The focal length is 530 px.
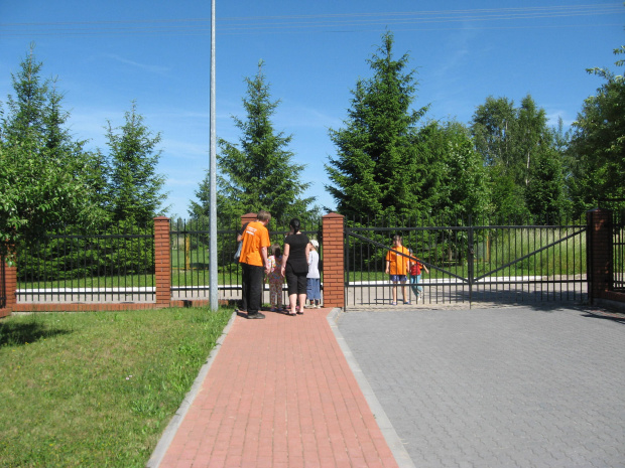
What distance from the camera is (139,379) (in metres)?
6.15

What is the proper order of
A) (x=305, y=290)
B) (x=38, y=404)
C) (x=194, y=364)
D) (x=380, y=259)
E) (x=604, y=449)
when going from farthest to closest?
(x=380, y=259)
(x=305, y=290)
(x=194, y=364)
(x=38, y=404)
(x=604, y=449)

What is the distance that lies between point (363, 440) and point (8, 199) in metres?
5.56

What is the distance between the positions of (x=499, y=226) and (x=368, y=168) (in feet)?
45.3

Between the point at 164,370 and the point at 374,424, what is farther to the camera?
the point at 164,370

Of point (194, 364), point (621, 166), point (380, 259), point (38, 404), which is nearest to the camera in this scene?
point (38, 404)

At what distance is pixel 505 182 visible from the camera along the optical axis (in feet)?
122

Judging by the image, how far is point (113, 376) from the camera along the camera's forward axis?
6.39 metres

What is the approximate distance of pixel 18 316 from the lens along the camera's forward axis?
11141 mm

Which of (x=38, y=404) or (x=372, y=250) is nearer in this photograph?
(x=38, y=404)

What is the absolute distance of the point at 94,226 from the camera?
885 centimetres

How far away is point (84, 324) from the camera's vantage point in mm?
9719

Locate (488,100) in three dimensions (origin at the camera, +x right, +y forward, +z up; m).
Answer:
(17.23, 51.50, 13.13)

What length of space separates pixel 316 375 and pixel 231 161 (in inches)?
861

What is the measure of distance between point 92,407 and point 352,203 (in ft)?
65.8

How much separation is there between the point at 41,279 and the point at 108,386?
1771 centimetres

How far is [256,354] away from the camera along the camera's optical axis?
23.9ft

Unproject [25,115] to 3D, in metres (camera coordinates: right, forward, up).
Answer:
(-13.14, 24.09, 5.45)

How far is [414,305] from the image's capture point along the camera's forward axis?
12664mm

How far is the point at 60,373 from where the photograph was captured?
6.55m

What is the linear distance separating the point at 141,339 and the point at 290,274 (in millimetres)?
3097

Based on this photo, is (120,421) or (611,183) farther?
(611,183)

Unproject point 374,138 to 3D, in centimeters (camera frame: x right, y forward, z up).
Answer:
(303, 2573, 469)
